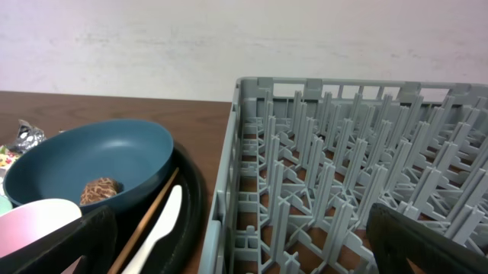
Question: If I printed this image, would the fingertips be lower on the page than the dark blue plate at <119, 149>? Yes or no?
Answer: yes

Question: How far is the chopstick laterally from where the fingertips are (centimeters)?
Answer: left 11.3 cm

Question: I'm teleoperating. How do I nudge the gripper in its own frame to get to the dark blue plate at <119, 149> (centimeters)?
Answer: left 20.6 cm, then down 12.0 cm, then forward 29.1 cm

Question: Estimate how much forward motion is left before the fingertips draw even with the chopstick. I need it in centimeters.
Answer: 16.8 cm

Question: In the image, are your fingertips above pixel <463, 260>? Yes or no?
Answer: yes

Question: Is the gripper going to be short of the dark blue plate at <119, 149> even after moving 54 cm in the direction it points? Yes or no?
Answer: no

